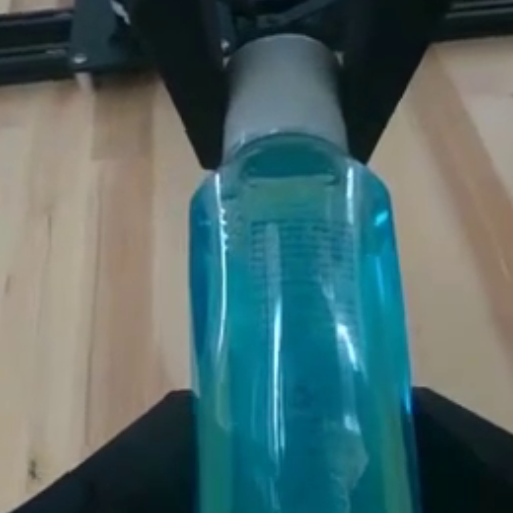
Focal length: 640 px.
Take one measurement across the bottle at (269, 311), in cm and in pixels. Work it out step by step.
Actual size ≈ 3.4 cm
Edge pixels: (192, 312), (403, 310)
Size in the image = sqrt((403 - 192)^2 + (312 - 310)^2) = 211 px
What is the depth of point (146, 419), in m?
0.092
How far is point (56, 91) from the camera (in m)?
0.492
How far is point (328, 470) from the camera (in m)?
0.087
